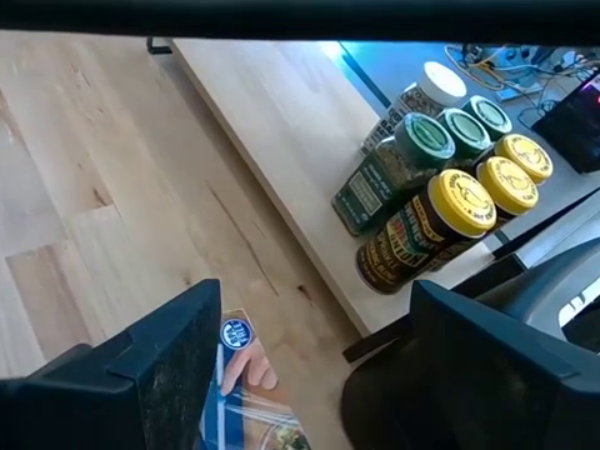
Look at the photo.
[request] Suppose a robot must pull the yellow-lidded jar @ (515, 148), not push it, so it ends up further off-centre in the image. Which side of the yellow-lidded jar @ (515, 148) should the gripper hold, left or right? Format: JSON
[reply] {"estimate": "right"}
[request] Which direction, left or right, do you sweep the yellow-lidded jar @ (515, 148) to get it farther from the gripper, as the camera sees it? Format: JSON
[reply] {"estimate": "right"}
